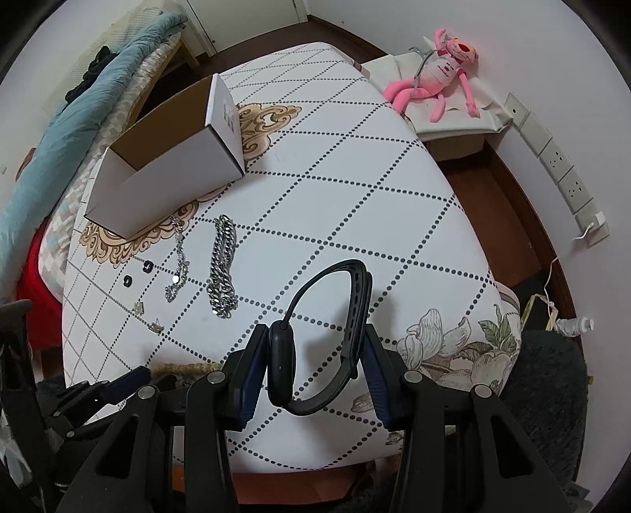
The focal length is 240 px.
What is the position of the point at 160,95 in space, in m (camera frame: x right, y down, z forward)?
(-1.232, -1.389, 1.285)

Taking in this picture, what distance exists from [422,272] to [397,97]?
596 millimetres

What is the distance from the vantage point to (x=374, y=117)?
0.21 metres

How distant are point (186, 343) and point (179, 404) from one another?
5.27 inches

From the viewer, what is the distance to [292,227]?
18.8 centimetres

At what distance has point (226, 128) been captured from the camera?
0.18 m

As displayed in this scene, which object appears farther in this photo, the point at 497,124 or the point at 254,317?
the point at 497,124

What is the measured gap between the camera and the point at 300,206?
0.630 feet

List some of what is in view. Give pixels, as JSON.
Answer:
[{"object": "pink plush toy", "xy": [442, 74]}, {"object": "black watch band", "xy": [335, 336]}]

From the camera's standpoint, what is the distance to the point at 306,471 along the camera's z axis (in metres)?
0.14

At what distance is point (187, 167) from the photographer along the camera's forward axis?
0.590 ft

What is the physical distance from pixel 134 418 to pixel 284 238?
15.8 centimetres

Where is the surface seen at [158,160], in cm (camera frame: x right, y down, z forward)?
(-12.9, -8.9, 15.8)

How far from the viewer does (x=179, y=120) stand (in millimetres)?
225

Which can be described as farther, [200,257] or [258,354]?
[200,257]

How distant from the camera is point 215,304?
0.596ft

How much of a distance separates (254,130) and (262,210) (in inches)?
4.44

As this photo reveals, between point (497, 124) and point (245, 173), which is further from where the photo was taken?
point (497, 124)
